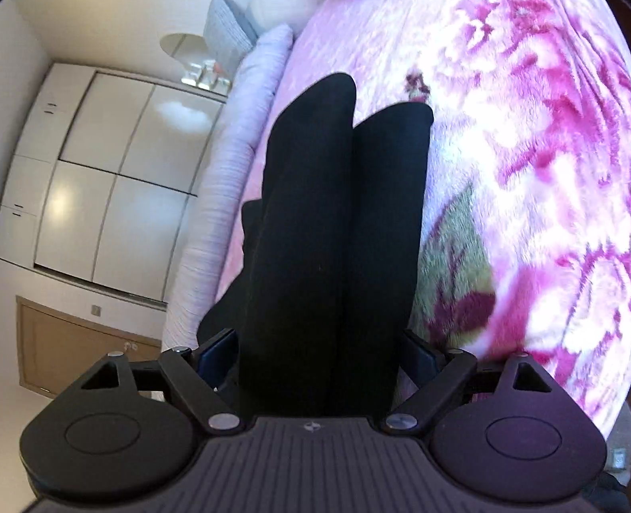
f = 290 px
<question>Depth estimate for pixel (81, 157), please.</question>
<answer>approx. 176.0cm</answer>
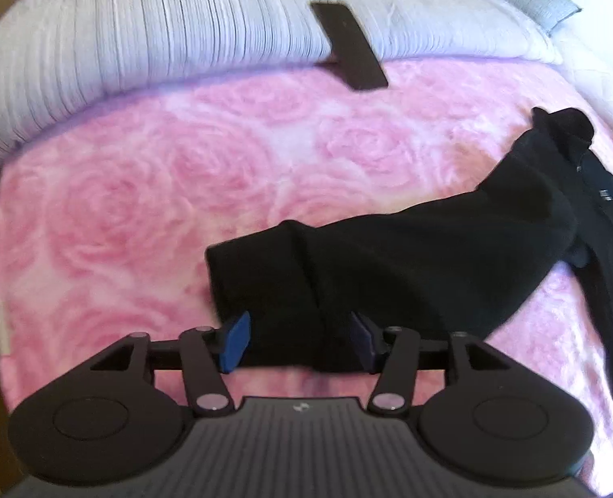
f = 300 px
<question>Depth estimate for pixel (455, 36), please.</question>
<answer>approx. 45.7cm</answer>
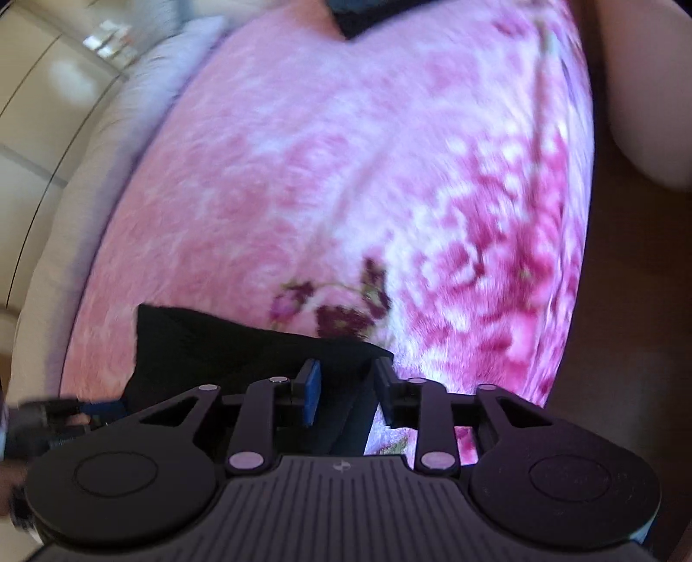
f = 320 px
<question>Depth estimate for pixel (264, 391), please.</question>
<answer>approx. 8.9cm</answer>
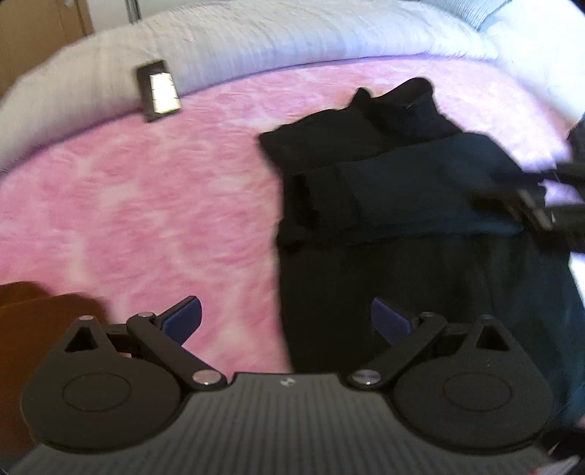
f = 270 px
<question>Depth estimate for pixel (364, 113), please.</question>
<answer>approx. 44.4cm</answer>
